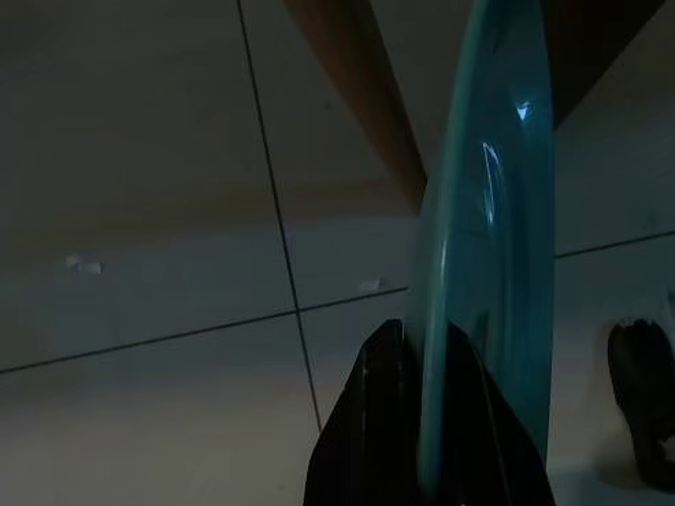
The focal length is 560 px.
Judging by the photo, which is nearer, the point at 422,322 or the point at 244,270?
the point at 422,322

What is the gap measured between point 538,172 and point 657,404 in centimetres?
50.4

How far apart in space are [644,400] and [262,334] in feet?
1.451

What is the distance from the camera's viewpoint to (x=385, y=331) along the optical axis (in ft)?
0.312

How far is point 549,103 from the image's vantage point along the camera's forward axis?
18.7 cm

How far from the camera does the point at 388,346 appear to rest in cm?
8.9

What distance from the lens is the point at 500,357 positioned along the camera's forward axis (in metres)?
0.204

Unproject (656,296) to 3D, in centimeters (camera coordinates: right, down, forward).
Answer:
(37.1, 5.0, 61.2)

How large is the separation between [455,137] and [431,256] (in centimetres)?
2.1

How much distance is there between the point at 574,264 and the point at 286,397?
1.227 ft

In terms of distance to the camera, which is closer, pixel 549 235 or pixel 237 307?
pixel 549 235

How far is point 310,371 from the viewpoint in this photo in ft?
2.157

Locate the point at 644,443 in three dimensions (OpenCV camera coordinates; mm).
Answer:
(339, 211, 581)

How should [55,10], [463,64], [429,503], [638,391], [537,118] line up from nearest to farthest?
[429,503] → [463,64] → [537,118] → [638,391] → [55,10]

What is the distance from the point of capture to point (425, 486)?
0.232 feet

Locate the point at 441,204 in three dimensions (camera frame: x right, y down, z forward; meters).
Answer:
(0.016, -0.008, 0.085)

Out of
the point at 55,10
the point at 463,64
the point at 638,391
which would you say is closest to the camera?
the point at 463,64

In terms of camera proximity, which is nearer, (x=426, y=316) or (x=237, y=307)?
(x=426, y=316)

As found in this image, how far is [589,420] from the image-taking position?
61.0 centimetres

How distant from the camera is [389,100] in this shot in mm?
386

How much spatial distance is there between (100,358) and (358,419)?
69.2 centimetres

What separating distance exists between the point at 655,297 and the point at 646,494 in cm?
22.5

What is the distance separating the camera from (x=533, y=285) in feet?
0.686
